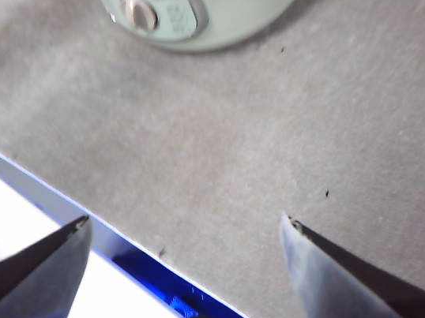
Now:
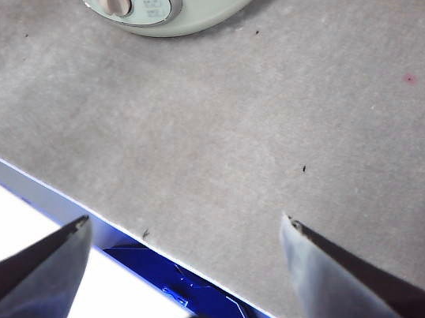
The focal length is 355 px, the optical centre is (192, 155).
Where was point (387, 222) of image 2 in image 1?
[412, 255]
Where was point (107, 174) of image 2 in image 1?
[126, 189]
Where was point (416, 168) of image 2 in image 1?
out of view
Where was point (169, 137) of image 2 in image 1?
[189, 154]
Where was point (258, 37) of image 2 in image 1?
[283, 55]
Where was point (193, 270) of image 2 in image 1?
[209, 292]
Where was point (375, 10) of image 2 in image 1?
[406, 32]
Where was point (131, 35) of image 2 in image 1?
[155, 49]
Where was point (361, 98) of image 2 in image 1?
[389, 123]
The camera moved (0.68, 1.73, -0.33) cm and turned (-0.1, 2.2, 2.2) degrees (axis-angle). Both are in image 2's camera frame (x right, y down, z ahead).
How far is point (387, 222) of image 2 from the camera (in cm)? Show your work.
Same point in image 1: (412, 255)
Lens distortion: small
With the camera's turn undone = (412, 255) rotated by (0.1, -2.2, -2.2) degrees = (397, 244)
Shift in y = 244 − 222 = 22 px
Pixels from centre = 244 − 155 = 89 px
Depth = (focal length × move down − pixels from centre × move ahead) / shift = (355 × 1.73 − 89 × (-0.33)) / 22 = (614.15 − (-29.37)) / 22 = 643.52 / 22 = 29.3 cm
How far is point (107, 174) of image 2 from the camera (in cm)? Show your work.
Same point in image 1: (126, 189)
Lens distortion: small
With the camera's turn undone = (126, 189) rotated by (0.1, -2.2, -2.2) degrees = (113, 191)
Shift in y = 191 − 174 = 17 px
Pixels from centre = 191 − 155 = 36 px
Depth = (focal length × move down − pixels from centre × move ahead) / shift = (355 × 1.73 − 36 × (-0.33)) / 17 = (614.15 − (-11.88)) / 17 = 626.03 / 17 = 36.8 cm
